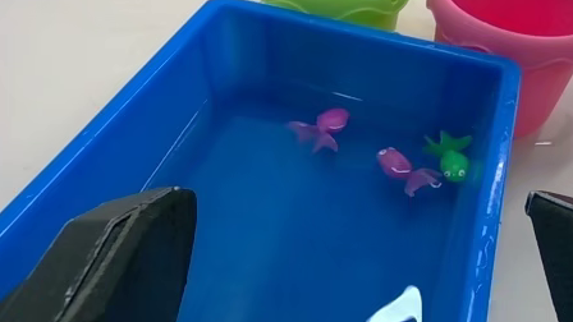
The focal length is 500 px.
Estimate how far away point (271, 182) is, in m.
0.298
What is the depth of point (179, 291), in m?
0.091
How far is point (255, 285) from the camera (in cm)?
24.9
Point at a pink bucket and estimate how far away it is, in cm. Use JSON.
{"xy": [527, 10], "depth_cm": 35.6}
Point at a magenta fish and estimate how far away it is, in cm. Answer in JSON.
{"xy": [331, 120], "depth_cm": 31.9}
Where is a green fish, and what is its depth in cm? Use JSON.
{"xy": [454, 164], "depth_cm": 28.1}
